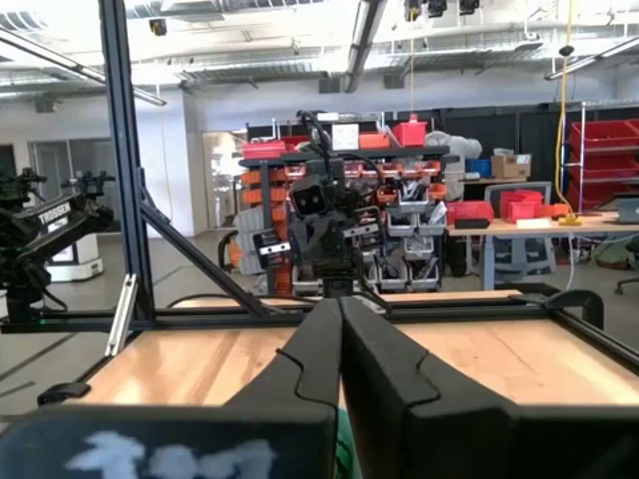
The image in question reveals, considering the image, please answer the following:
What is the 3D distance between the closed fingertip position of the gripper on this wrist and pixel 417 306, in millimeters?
726

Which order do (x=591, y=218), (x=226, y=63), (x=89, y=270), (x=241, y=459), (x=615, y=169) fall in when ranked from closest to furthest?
(x=241, y=459)
(x=591, y=218)
(x=615, y=169)
(x=89, y=270)
(x=226, y=63)

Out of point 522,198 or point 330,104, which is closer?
point 522,198

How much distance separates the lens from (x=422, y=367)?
2.69 inches

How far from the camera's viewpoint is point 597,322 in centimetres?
75.3

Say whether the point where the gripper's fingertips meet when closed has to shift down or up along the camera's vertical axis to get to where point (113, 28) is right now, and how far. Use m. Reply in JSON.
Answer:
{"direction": "up", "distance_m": 0.374}

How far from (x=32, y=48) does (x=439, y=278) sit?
415.0 cm

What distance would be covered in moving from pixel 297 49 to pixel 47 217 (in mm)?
4291

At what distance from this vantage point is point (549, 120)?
4257 mm

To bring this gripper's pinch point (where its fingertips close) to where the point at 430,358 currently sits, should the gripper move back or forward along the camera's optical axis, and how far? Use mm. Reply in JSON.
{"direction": "back", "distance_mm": 37}

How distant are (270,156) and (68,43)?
3.089 meters

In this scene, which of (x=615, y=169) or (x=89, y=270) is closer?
(x=615, y=169)

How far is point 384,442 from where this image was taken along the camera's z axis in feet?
0.226

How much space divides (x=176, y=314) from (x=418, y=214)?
1.680 meters

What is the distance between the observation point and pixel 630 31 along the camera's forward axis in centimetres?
449.8

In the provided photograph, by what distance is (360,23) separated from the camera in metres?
3.982

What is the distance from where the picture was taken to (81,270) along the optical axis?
4.223m

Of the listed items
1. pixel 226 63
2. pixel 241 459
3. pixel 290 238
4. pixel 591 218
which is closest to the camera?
pixel 241 459

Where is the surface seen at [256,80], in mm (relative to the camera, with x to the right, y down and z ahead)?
(-714, -1781, 4801)

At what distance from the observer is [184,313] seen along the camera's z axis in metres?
0.812

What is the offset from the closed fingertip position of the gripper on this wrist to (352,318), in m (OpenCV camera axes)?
(0.002, -0.003, -0.020)

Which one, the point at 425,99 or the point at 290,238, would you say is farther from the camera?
the point at 425,99

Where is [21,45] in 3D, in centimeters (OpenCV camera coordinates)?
(-270.3, -176.1, 374.2)

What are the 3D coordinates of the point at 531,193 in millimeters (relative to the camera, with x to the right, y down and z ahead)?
(1199, -260, 2511)

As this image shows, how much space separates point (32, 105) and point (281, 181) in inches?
144.18

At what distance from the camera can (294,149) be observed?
8.690ft

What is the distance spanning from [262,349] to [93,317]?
1.197 feet
